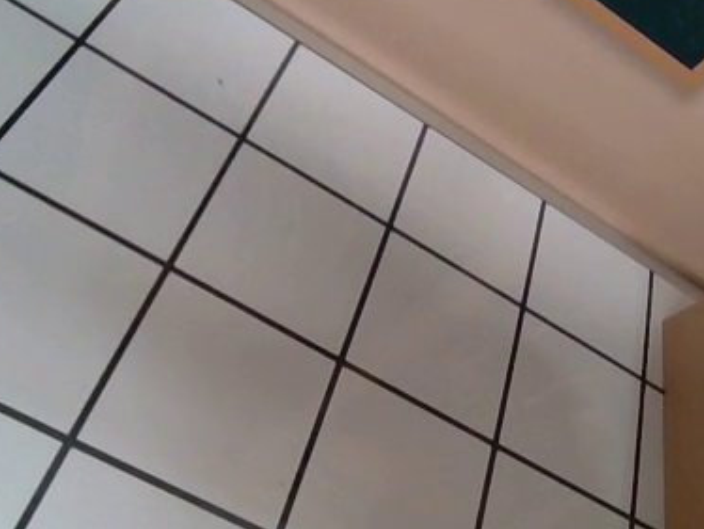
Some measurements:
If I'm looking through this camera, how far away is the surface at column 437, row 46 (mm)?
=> Depth: 512mm.
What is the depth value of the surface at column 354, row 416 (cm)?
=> The camera is 37.3cm from the surface at column 354, row 416.
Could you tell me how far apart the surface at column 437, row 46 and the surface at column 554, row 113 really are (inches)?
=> Roughly 3.6in.
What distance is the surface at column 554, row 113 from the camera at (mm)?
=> The depth is 523mm.
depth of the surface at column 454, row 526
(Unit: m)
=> The surface at column 454, row 526 sits about 0.367m away.
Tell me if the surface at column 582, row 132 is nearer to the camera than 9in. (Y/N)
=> N
